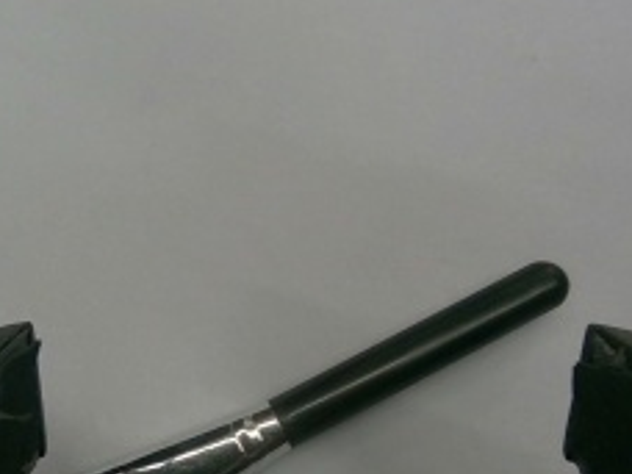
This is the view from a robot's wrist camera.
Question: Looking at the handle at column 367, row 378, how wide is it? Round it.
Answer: 0.01 metres

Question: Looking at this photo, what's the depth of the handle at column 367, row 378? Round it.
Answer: 0.13 metres

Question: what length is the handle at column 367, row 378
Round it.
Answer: 0.07 metres

